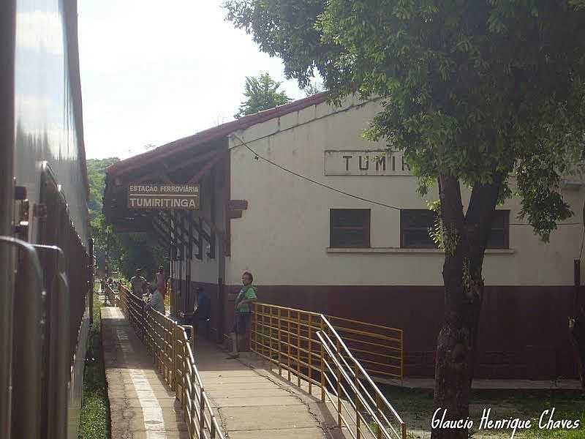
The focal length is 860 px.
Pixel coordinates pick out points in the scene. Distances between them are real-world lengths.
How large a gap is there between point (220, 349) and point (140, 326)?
3488 millimetres

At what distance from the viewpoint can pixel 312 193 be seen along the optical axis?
1930 cm

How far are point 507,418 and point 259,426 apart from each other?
6.33 metres

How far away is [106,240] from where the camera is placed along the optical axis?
2334 inches

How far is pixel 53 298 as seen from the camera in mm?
2240

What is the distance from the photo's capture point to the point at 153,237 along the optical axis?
3703 cm

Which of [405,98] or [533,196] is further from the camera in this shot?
[533,196]

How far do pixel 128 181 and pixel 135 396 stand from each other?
755 centimetres

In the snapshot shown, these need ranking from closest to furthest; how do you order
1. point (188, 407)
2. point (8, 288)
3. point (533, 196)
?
point (8, 288) < point (188, 407) < point (533, 196)

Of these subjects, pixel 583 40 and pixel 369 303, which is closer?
pixel 583 40

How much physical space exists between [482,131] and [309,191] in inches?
360

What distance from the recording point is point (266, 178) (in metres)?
19.0

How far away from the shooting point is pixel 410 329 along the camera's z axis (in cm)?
1938

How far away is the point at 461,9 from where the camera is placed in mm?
10297

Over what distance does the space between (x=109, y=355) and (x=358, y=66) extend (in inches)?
381

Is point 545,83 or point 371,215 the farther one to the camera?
point 371,215

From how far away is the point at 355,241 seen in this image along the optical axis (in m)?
19.6

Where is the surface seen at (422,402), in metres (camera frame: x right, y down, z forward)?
(2.41, 3.40, 15.95)

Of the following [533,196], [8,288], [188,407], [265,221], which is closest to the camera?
[8,288]

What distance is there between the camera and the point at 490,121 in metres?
10.4

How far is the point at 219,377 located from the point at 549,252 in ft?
31.7

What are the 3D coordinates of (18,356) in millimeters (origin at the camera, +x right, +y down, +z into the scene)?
(-536, 268, 1684)

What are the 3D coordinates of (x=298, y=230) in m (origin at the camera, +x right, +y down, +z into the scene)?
(0.14, 0.25, 19.20)
